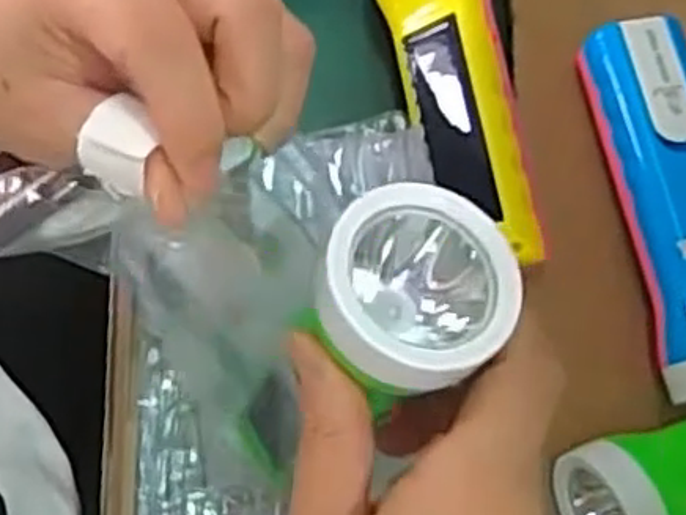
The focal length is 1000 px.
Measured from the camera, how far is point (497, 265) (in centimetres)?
27.1

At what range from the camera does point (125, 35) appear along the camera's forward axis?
243 mm

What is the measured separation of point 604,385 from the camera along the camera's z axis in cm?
44.0

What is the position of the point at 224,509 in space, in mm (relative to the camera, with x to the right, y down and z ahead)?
(-52, 108, 422)

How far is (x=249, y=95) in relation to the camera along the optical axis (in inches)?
10.19

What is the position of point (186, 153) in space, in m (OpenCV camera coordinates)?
(-0.040, -0.026, 0.250)

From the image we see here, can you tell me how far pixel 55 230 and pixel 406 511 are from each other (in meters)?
0.136

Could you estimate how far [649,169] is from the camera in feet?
1.390

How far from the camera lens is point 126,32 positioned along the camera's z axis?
243mm

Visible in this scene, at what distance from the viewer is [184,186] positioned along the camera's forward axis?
25.5 centimetres

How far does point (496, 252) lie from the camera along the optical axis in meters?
0.273

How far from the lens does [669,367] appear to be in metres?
0.411

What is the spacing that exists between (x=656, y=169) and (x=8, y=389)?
1.025 feet

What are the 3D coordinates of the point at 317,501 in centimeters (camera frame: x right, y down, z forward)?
(-0.8, 6.7, 27.4)
